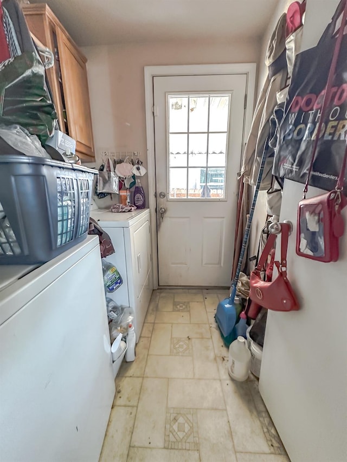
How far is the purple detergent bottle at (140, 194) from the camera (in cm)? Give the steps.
Edge pixels: (138, 179), (140, 209)
Real size ≈ 30.7 cm
Apparent size = sqrt((140 - 138)^2 + (209 - 179)^2) = 30 px
Focal length ≈ 190 px
Depth = focal length * real size / apparent size = 190 * 30.7 / 30 = 194.4 cm
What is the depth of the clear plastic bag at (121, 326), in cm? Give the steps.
Edge pixels: (131, 309), (111, 342)
Real size ≈ 25.7 cm
Apparent size = sqrt((131 - 111)^2 + (342 - 309)^2) = 39 px
Depth = focal length * real size / apparent size = 190 * 25.7 / 39 = 125.2 cm
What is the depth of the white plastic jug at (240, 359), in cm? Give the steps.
Edge pixels: (240, 336), (237, 381)
Real size ≈ 27.8 cm
Apparent size = sqrt((240 - 237)^2 + (381 - 336)^2) = 45 px
Depth = focal length * real size / apparent size = 190 * 27.8 / 45 = 117.4 cm
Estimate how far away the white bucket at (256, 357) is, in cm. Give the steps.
Edge pixels: (255, 343), (255, 377)
Real size ≈ 21.5 cm
Apparent size = 377 - 343 = 34 px
Depth = focal length * real size / apparent size = 190 * 21.5 / 34 = 120.1 cm
